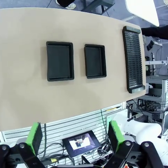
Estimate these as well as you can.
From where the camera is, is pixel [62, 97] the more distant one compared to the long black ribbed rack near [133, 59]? no
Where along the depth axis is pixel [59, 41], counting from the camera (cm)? Pixel [59, 41] appears at a camera distance of 61.2 cm.
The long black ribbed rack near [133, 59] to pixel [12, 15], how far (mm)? distance from the long black ribbed rack near [133, 59] to pixel [12, 15] is roughly 826 mm
